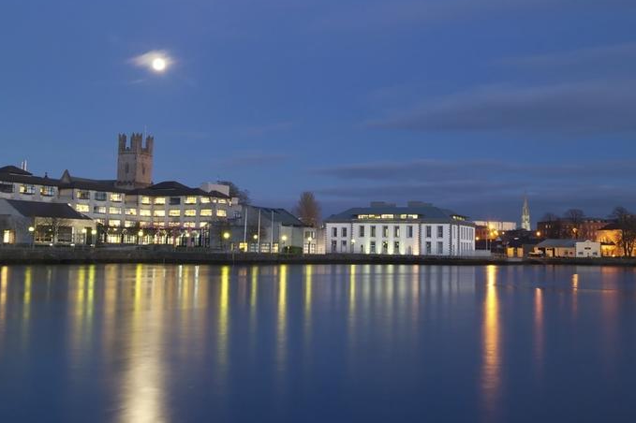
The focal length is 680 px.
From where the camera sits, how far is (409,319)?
2280cm

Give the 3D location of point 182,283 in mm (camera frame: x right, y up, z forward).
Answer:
(-7864, -4182, 40994)

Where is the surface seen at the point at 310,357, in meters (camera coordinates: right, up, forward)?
(-0.14, -3.15, 14.87)

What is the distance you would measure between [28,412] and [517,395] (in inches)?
295

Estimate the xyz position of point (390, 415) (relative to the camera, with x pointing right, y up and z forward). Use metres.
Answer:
(1.07, -3.00, 10.03)

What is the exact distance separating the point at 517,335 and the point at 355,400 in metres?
9.21

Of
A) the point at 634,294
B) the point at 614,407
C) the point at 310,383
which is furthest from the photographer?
the point at 634,294

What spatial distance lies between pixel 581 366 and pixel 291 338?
7.25 meters

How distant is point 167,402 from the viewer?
35.2 feet

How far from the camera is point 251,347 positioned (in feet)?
52.8

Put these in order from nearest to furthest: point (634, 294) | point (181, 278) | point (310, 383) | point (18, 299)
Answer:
point (310, 383) < point (18, 299) < point (634, 294) < point (181, 278)

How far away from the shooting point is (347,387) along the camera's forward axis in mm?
11924

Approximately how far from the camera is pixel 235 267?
7083cm

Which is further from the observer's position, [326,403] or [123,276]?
[123,276]

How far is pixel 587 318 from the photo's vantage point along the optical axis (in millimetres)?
23633

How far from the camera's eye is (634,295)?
121ft

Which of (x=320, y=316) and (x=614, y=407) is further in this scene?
(x=320, y=316)

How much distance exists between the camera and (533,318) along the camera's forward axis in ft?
77.0

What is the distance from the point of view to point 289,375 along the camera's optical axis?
42.4 ft

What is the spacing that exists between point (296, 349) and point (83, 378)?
5.03 metres

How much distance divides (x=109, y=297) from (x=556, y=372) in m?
21.1

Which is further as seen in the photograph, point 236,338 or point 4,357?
point 236,338

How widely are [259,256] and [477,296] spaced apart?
48.9 metres
